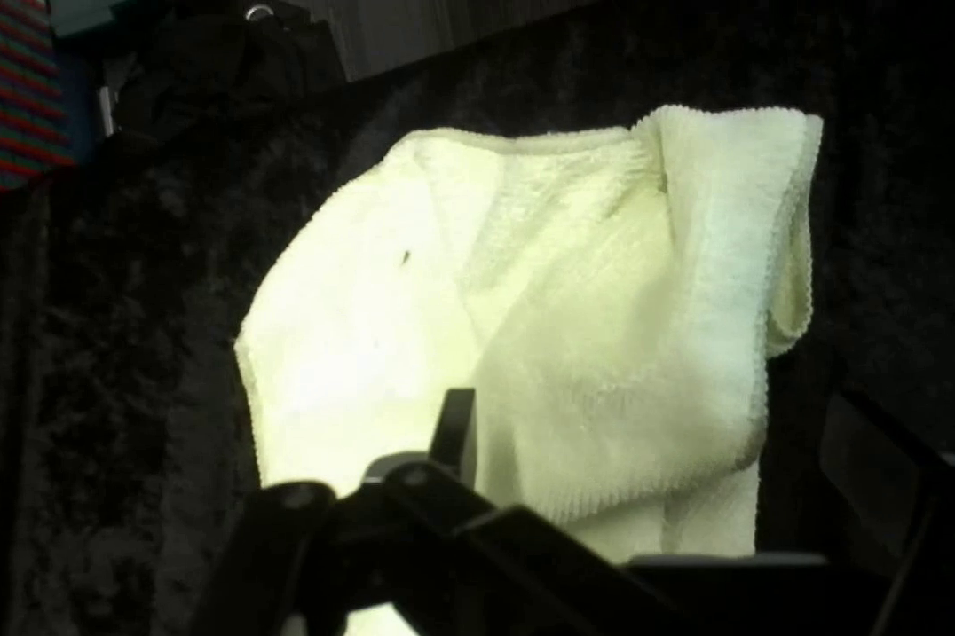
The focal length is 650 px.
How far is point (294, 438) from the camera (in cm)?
22.0
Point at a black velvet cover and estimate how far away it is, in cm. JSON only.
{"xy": [119, 258], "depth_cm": 26.9}
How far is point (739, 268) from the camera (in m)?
0.167
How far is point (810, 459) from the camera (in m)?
0.224
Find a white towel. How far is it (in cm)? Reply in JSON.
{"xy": [564, 271], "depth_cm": 19.4}
